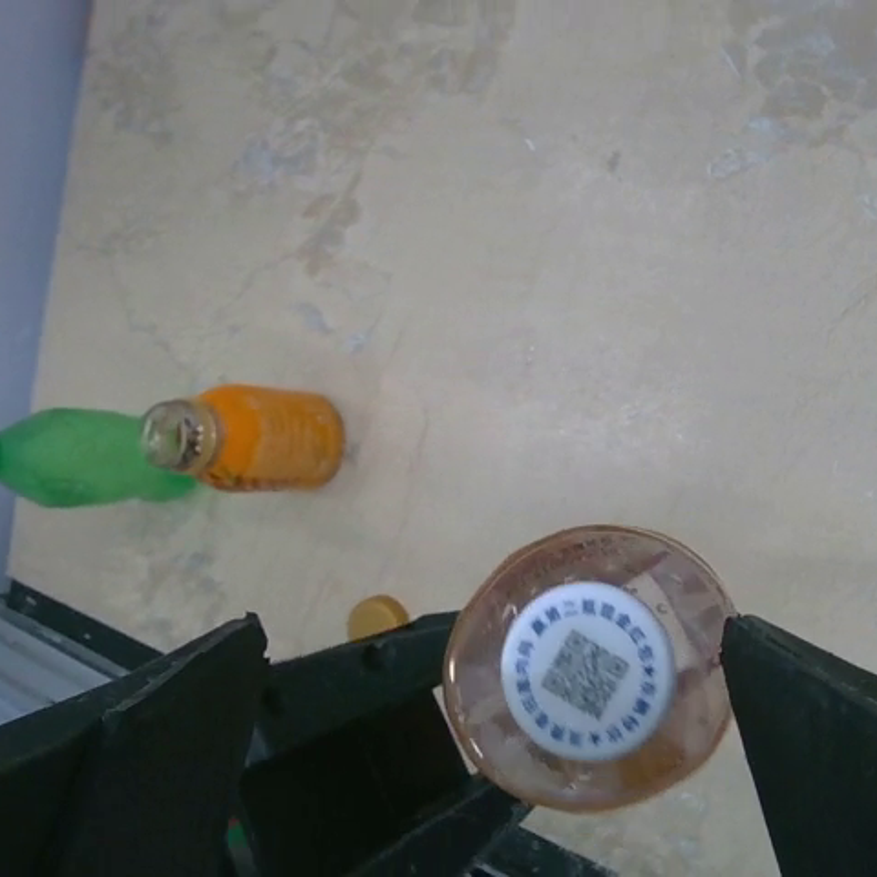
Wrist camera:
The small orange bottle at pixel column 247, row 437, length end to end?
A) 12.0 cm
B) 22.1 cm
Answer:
A) 12.0 cm
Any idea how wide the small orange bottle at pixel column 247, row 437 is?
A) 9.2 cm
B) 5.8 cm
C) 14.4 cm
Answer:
B) 5.8 cm
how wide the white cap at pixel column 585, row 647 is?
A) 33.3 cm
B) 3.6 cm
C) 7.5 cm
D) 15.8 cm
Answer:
B) 3.6 cm
